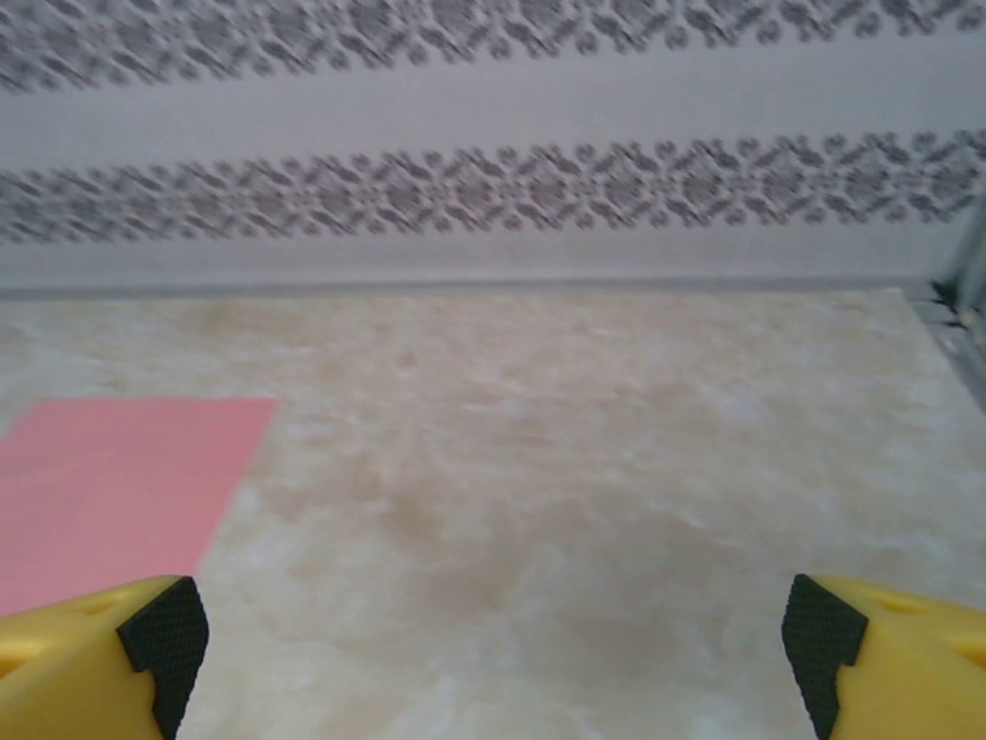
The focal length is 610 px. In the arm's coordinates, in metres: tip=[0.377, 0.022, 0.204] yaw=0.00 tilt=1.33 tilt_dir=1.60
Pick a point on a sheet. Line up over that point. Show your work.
Sheet: at (116, 486)
Where the gripper would land: below the picture
Gap right in the picture ≈ -0.259 m
Gap up in the picture ≈ 0.201 m
Picture right, in the arm's axes = (cos(yaw), sin(yaw)) = (cos(0.00), sin(0.00)) = (1.000, 0.000)
Picture up, in the arm's axes = (-sin(yaw), cos(yaw)) = (0.000, 1.000)
Move = gap right × picture right + gap up × picture up = -0.259 × (1.000, 0.000) + 0.201 × (0.000, 1.000) = (-0.259, 0.201) m
Goal = tip + move = (0.377, 0.022) + (-0.259, 0.201) = (0.118, 0.223) m
Length of the move = √((-0.259)² + 0.201²) = 0.328 m
Lined up to begin with (within 0.02 m)? 0.328 ≥ 0.02, so no
